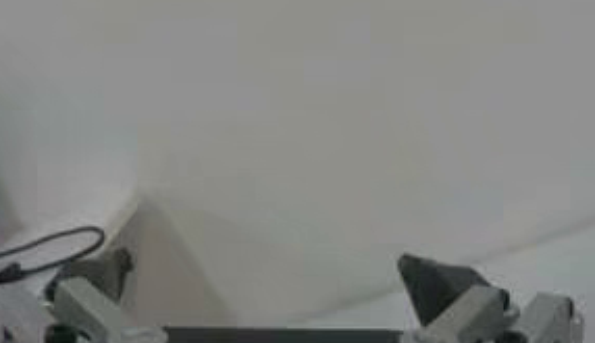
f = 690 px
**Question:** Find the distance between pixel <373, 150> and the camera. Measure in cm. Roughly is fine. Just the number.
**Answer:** 71

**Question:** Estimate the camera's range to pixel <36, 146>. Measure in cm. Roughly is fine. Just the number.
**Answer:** 75

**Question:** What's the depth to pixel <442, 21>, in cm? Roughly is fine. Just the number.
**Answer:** 66

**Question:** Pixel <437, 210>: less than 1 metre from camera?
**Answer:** Yes.

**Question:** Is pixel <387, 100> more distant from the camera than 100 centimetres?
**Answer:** No.

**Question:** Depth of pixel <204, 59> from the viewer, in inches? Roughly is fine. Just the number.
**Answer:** 27

